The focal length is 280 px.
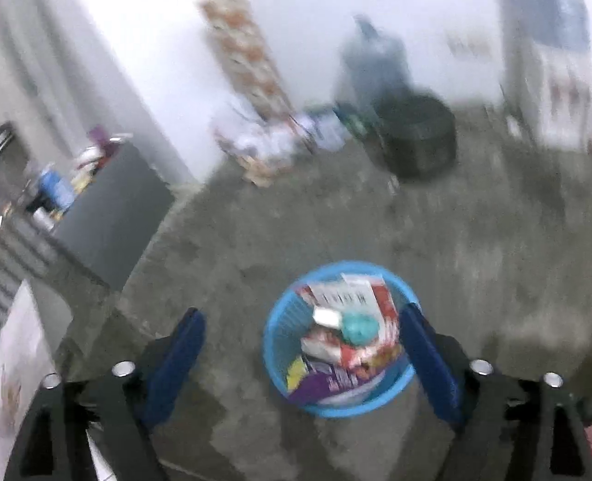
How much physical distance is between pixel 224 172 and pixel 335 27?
847 millimetres

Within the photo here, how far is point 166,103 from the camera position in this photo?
1072 millimetres

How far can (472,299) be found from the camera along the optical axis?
540 millimetres

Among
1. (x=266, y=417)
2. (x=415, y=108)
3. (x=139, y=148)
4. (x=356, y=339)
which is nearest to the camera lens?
(x=356, y=339)

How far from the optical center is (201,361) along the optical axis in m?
0.705

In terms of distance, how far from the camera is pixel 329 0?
32.94 inches

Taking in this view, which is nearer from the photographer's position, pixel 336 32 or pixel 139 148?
pixel 336 32

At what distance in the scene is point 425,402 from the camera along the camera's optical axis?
0.453 m

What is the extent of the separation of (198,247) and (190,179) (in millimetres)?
461

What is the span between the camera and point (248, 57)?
1077 mm

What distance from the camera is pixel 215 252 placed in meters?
0.970

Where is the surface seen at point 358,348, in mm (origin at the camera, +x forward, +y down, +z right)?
(394, 160, 92)

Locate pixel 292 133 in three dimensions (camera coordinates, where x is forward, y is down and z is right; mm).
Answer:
(1090, -429, -17)

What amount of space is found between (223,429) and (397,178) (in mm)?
881

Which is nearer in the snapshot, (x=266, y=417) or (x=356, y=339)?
(x=356, y=339)

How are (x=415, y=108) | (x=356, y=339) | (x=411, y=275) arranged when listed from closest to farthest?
(x=356, y=339) → (x=411, y=275) → (x=415, y=108)

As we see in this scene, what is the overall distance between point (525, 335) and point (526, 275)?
0.500 feet

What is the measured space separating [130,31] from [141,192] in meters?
0.748

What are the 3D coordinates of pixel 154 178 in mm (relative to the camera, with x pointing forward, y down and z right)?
(1196, -289, -667)

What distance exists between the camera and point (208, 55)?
1190 mm

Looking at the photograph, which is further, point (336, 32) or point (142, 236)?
point (142, 236)

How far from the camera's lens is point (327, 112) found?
118.9 centimetres

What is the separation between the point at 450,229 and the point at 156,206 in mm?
1204
